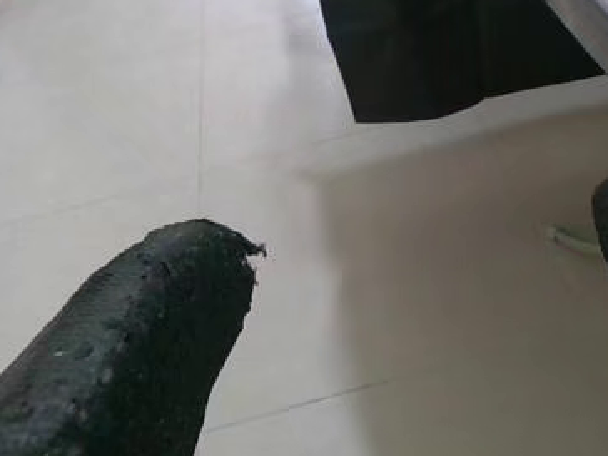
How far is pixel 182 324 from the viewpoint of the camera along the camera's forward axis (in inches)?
3.26

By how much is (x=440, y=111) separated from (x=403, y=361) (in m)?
0.37

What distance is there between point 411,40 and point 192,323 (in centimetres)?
86.4

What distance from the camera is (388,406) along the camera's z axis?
0.92 m

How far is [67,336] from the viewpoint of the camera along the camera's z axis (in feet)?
0.23

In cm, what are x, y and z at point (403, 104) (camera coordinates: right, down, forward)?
(14.8, -18.2, 98.4)

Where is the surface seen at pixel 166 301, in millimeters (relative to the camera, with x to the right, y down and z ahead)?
(-15, 8, 80)

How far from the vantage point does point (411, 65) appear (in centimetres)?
92.3

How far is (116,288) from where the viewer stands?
0.258ft

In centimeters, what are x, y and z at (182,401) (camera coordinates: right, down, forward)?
(-1.3, 2.0, 8.3)

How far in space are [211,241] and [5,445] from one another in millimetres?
38

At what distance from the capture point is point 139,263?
83 mm

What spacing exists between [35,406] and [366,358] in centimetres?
93.0

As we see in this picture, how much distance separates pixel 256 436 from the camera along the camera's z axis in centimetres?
94.0

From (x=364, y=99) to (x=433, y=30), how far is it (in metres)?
0.16

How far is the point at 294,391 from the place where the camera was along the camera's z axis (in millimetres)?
969

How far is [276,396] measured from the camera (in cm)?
97.0
